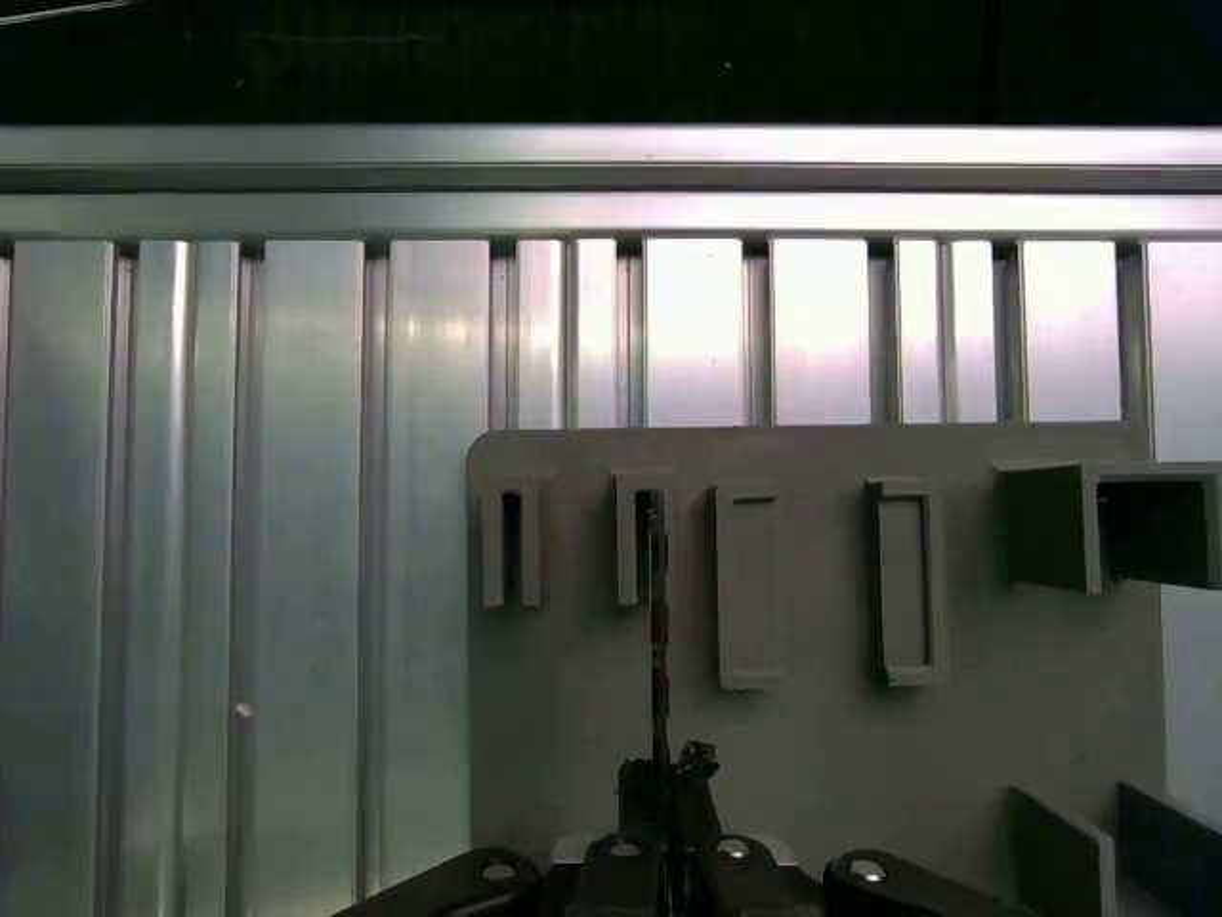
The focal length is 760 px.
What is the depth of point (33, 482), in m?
0.23
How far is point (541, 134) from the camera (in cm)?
23.6
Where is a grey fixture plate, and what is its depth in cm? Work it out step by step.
Position in the image: (842, 759)
Edges: (469, 666), (1159, 657)
Size in pixels = √((1159 − 469)² + (666 − 657)²) = 690 px
Real size ≈ 20.8 cm
Depth = focal length × real size ÷ size in pixels = 760 × 20.8 ÷ 690 = 22.9 cm
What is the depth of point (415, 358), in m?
0.23
